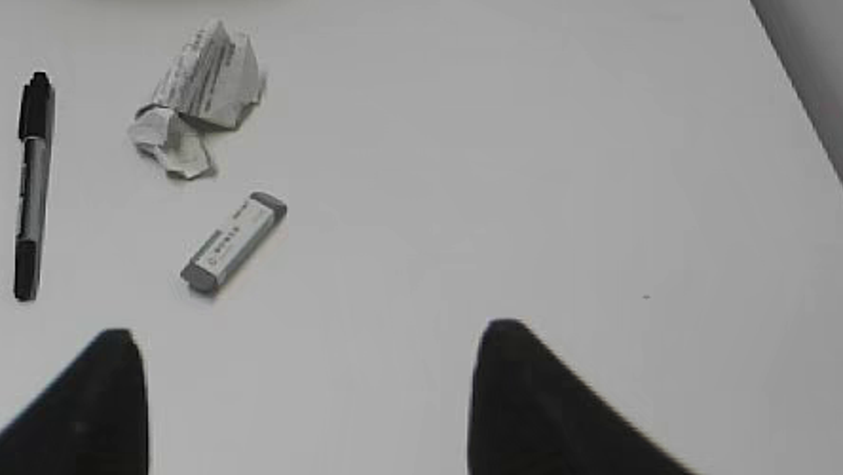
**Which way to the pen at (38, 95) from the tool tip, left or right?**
left

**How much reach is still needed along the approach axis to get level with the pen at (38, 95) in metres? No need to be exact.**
Around 0.36 meters to go.

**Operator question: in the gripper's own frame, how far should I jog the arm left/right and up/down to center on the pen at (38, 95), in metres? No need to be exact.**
You'd move 0.13 meters left and 0.07 meters down.

